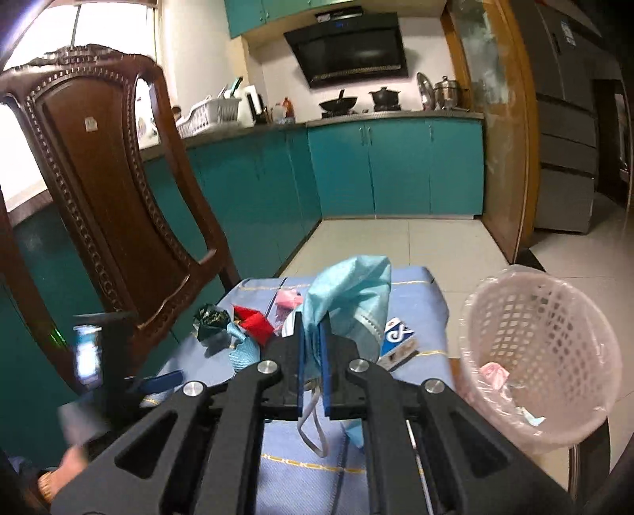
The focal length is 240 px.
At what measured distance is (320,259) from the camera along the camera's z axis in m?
1.431

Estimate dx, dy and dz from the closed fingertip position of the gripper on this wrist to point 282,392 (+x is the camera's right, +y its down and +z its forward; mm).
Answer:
(-11, 5, -63)

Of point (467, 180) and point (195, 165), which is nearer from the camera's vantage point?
point (195, 165)

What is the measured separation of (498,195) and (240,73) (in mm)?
2130

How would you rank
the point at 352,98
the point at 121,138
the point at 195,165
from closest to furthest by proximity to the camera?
the point at 121,138
the point at 195,165
the point at 352,98

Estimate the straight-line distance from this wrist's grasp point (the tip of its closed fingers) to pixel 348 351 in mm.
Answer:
48

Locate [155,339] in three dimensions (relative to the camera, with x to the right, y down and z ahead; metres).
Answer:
(-0.235, 0.122, 0.292)

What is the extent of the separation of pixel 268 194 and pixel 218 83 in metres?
1.141

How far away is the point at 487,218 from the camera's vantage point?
1379 millimetres

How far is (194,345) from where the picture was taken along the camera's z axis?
0.365 meters

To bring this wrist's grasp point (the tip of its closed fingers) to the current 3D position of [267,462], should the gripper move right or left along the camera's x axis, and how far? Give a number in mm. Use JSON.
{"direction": "left", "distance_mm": 50}

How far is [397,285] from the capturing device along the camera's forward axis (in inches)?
16.18

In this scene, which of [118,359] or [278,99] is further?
[278,99]

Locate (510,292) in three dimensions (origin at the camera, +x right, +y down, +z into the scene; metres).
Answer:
(0.310, 0.054, 0.287)

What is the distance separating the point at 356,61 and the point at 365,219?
4.467 ft

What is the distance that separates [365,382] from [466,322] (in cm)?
24.7

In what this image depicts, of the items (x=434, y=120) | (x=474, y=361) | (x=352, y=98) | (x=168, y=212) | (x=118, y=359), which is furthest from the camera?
(x=352, y=98)

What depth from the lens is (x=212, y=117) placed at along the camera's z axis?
34.41 inches

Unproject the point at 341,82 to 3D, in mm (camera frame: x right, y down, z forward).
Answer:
(242, -1496, 1683)

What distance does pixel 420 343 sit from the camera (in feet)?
0.958

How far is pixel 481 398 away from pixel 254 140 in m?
1.208

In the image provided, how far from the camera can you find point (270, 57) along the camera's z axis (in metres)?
1.743

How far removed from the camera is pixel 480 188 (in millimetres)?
1396

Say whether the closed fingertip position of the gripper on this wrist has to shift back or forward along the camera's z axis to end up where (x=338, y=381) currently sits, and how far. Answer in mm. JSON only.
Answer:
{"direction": "back", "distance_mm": 60}

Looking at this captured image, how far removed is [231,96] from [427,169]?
1.310 metres

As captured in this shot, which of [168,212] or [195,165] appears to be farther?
[195,165]

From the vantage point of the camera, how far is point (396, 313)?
0.355 metres
